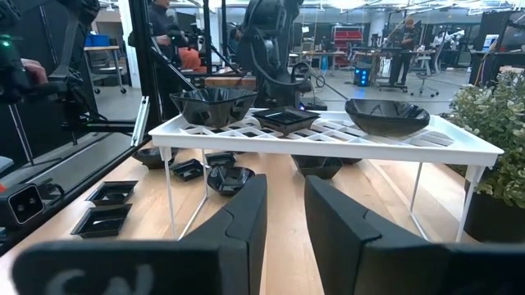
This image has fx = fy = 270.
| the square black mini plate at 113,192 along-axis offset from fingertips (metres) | 0.298 |
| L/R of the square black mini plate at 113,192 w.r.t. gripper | left |
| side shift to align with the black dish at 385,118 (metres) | right 0.117 |
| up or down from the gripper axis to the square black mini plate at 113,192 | down |
